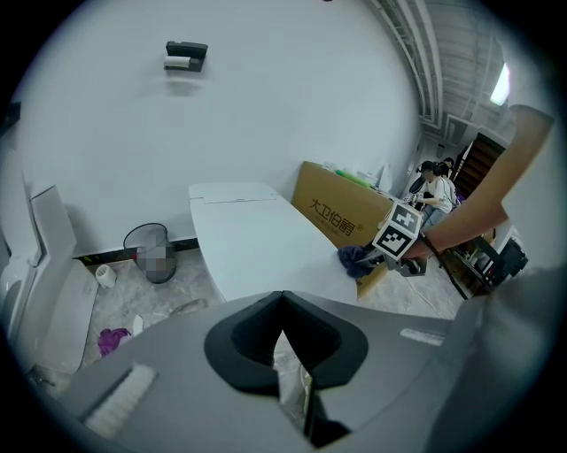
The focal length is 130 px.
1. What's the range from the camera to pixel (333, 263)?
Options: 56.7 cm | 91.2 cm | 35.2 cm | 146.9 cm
35.2 cm
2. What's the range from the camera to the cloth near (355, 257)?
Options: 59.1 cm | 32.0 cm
32.0 cm
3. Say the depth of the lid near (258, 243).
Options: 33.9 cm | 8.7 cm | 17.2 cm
33.9 cm
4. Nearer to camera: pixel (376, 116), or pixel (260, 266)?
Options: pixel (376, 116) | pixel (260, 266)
pixel (260, 266)
